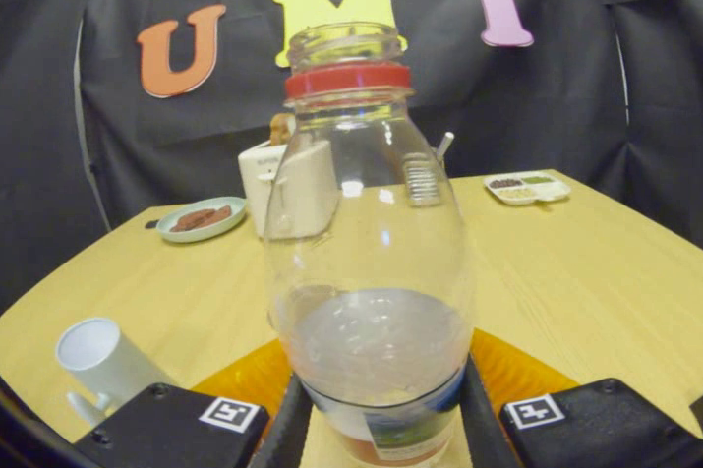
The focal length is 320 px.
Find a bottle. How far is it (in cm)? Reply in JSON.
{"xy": [367, 242], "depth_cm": 8.1}
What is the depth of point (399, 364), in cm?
8.4
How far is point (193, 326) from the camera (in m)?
0.289
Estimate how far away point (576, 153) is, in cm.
79.1
